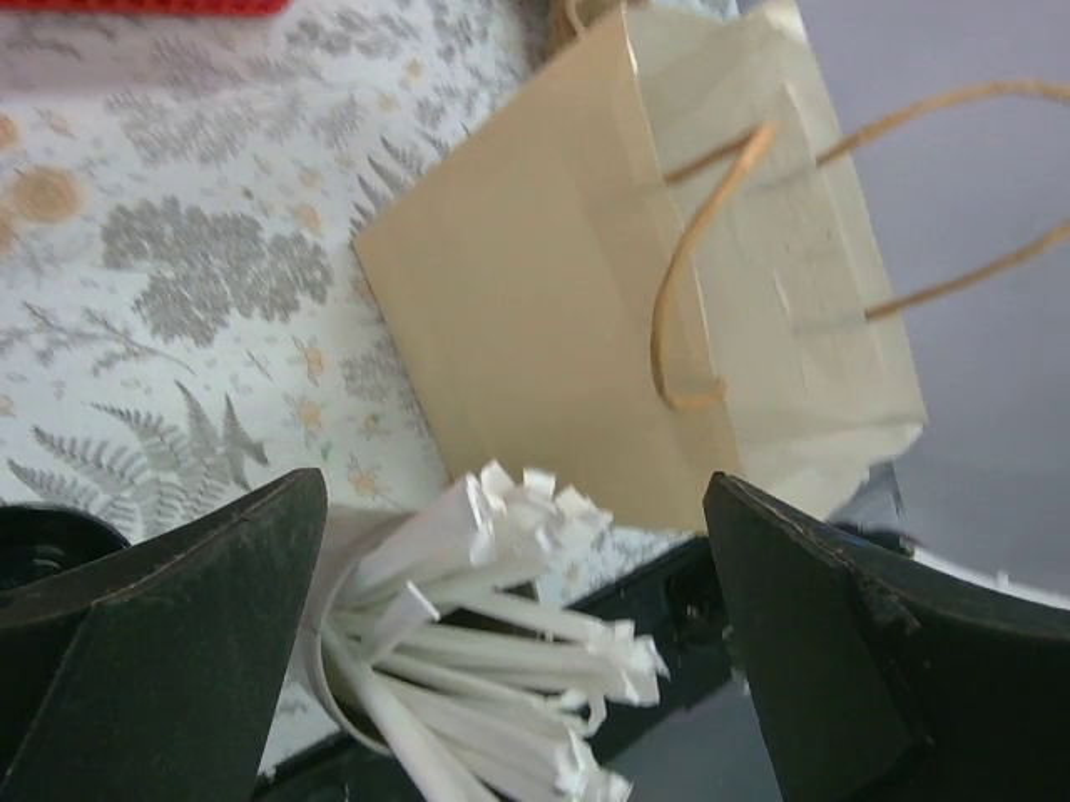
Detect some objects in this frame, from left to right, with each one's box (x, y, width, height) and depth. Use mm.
black bowl: [0, 505, 129, 88], 282 mm
white cup: [289, 506, 122, 249], 307 mm
beige paper bag: [356, 0, 569, 530], 327 mm

